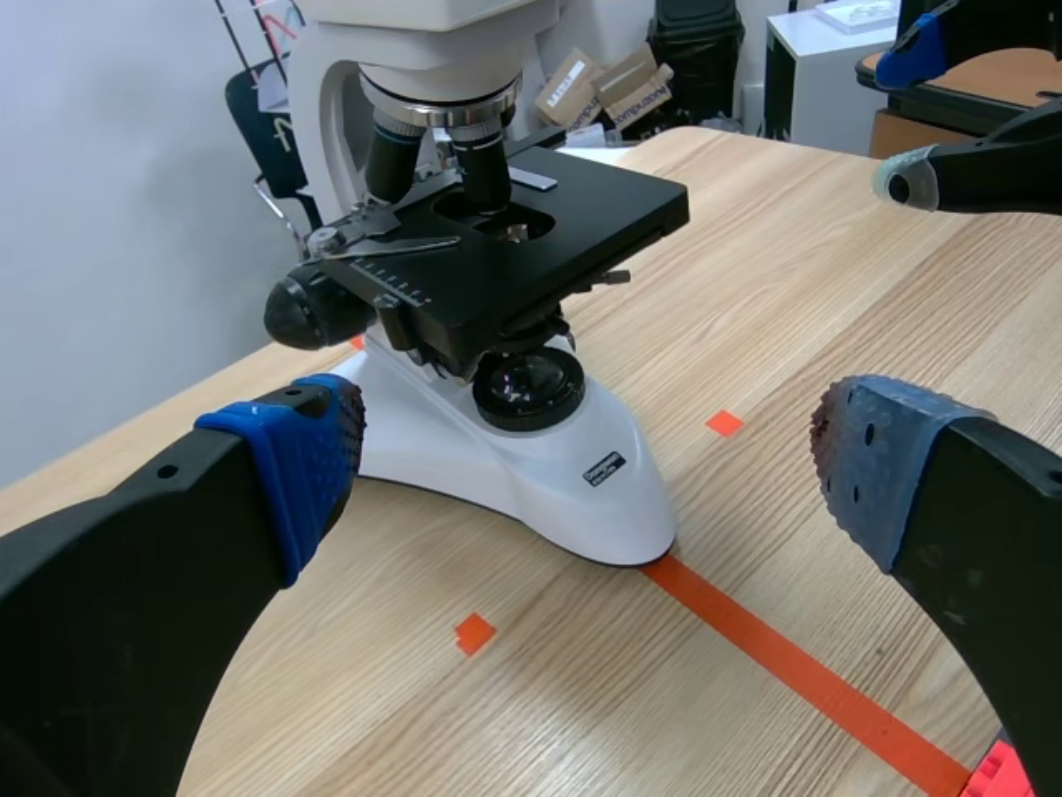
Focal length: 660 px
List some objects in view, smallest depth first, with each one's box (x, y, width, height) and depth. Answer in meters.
white microscope: [266, 0, 423, 566], 0.292 m
red plastic block: [455, 613, 41, 43], 0.355 m
red plastic block: [705, 410, 38, 27], 0.440 m
black chair: [226, 71, 96, 186], 1.226 m
black trash bin: [649, 0, 96, 125], 2.055 m
cardboard box: [592, 43, 82, 87], 2.124 m
cardboard box: [536, 48, 66, 82], 2.131 m

